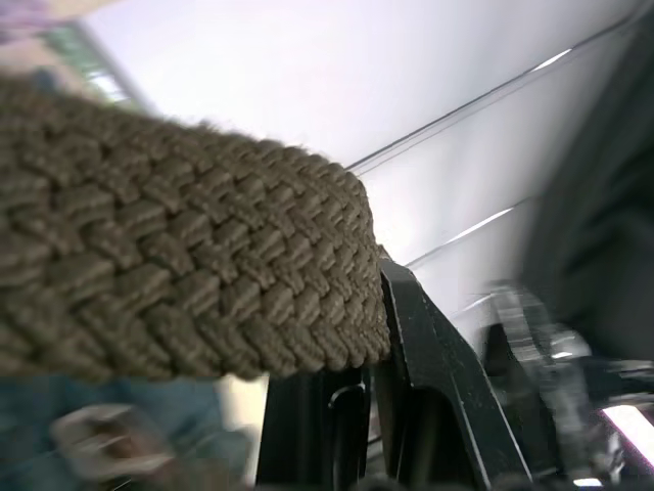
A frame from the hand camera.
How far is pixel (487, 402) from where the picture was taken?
6.1 centimetres, roughly.
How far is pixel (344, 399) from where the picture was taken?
6.5 centimetres, roughly.
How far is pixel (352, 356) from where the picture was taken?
6.0 centimetres, roughly.
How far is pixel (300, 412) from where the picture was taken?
6.3 centimetres, roughly.
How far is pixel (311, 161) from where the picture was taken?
6.6 centimetres, roughly.
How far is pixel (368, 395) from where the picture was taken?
6.8 centimetres, roughly.
